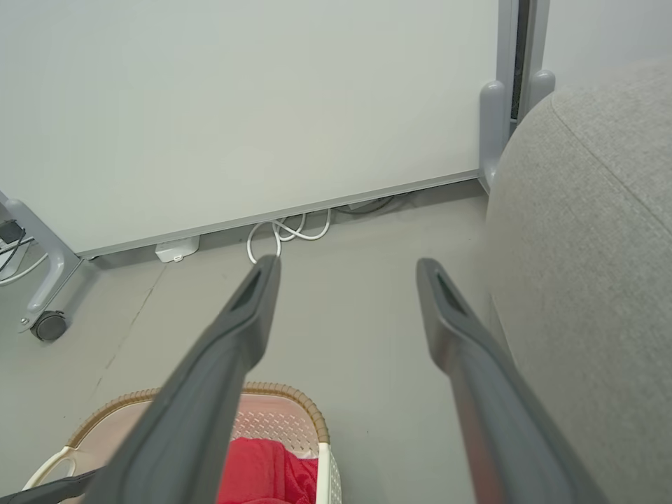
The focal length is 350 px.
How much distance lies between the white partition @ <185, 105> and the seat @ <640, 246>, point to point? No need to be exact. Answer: About 63 centimetres
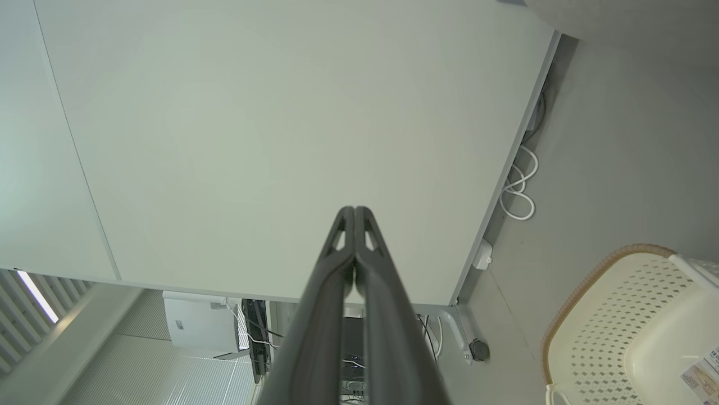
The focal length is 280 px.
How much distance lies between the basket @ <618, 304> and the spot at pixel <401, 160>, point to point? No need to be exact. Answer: About 51 centimetres
